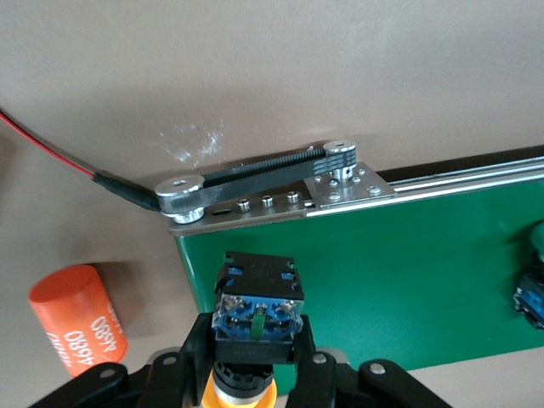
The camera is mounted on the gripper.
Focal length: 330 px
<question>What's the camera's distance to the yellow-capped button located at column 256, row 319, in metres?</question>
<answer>0.131 metres</answer>
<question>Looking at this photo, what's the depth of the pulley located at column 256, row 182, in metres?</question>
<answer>0.192 metres</answer>
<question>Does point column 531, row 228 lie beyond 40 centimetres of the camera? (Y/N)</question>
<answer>N</answer>
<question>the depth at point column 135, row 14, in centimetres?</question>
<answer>19.8 centimetres</answer>
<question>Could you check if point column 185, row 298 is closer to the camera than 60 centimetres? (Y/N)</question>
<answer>Y</answer>
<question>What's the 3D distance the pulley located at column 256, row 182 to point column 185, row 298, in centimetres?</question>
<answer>15.5 centimetres</answer>
